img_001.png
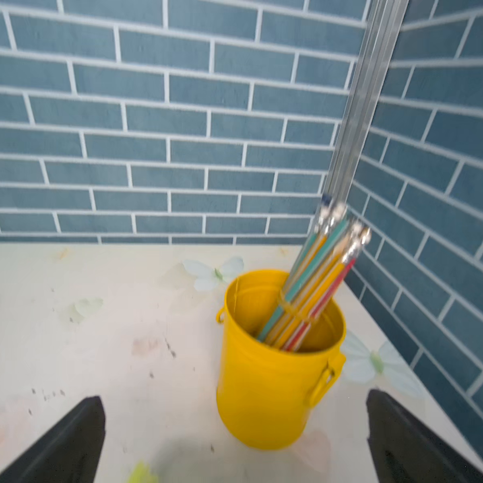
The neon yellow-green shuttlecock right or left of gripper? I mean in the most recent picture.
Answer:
Left.
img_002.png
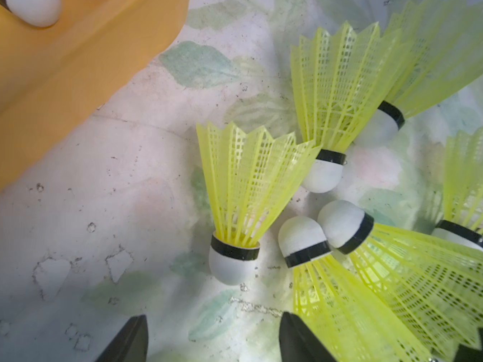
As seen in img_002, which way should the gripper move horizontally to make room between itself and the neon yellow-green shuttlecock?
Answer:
Left.
